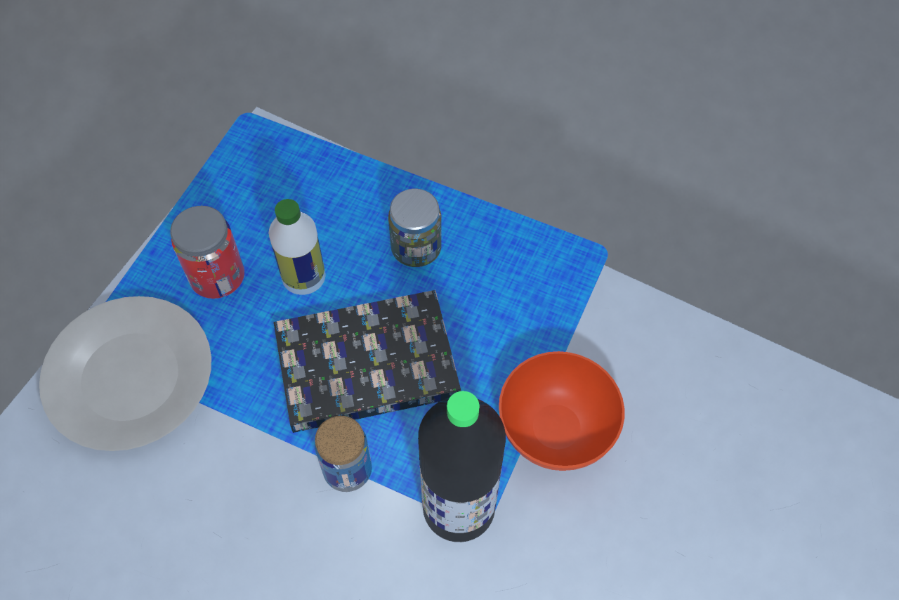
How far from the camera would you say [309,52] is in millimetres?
2365

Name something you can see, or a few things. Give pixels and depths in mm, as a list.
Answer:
- plate (125, 373): 1261 mm

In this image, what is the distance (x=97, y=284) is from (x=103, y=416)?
0.890 m

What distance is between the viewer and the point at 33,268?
2069 mm

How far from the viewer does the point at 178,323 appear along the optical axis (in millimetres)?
1285

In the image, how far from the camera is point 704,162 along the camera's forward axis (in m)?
2.210

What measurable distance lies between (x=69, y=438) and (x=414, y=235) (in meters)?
0.497

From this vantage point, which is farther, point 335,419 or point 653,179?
point 653,179

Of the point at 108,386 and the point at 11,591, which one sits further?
the point at 108,386

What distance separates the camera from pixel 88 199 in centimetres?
215.4

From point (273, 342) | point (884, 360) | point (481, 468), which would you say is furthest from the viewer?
point (884, 360)

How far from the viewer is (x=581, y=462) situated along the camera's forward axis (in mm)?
1180

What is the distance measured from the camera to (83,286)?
2048 millimetres

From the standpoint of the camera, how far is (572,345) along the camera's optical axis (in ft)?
4.228

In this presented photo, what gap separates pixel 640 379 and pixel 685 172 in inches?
41.29

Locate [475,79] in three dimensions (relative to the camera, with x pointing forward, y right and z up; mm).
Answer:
(2326, 61, 524)

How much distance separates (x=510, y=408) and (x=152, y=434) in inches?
17.47

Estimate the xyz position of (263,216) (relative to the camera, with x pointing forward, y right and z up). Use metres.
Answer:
(1.385, -0.263, 0.119)
